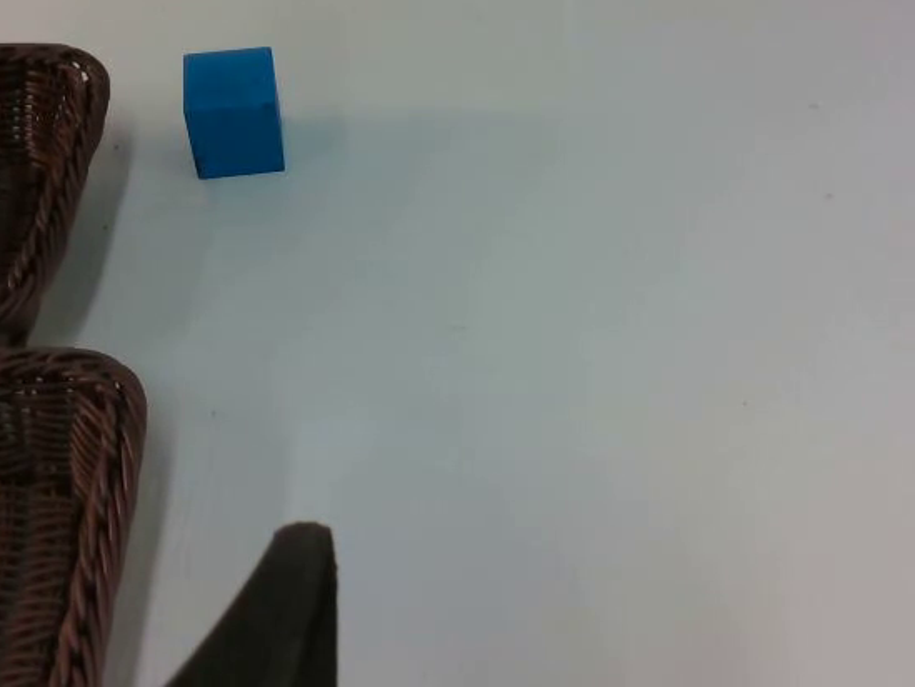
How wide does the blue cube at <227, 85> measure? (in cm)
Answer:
~4.9 cm
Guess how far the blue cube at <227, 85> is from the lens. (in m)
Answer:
~0.546 m
